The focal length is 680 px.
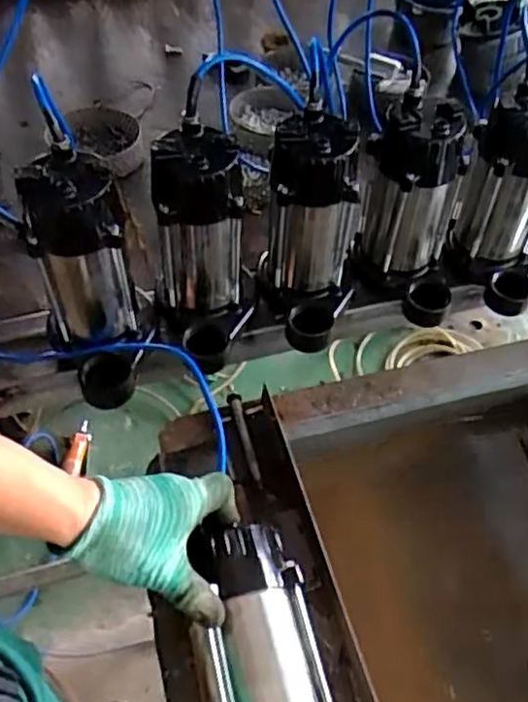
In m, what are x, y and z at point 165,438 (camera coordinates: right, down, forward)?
(-0.102, 0.090, 0.724)

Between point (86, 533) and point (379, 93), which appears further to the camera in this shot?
point (379, 93)

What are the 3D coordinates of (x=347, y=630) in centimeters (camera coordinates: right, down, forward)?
(7.0, 23.2, 58.2)

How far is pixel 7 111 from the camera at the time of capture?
1096 mm

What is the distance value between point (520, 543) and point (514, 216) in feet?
1.286

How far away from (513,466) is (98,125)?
758 mm

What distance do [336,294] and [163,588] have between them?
427 millimetres

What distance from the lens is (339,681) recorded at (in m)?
0.585

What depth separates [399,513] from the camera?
85.6cm

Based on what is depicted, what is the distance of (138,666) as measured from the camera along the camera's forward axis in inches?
52.22

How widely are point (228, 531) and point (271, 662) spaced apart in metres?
0.105

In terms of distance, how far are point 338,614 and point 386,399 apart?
0.255 metres

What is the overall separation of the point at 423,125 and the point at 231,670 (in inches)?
21.21

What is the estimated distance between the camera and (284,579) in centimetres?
56.1

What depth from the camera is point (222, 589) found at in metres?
0.537

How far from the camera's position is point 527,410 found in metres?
0.885

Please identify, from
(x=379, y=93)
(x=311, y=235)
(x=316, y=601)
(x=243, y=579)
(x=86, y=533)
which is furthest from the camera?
(x=379, y=93)

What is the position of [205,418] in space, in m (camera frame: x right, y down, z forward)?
(-0.063, 0.072, 0.745)

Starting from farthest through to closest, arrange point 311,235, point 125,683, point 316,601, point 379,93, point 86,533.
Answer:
point 125,683, point 379,93, point 311,235, point 316,601, point 86,533

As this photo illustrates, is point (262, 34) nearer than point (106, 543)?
No

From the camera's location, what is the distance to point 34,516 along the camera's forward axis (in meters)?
0.471

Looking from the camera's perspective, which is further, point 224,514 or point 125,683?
point 125,683

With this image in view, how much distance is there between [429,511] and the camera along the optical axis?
2.789ft
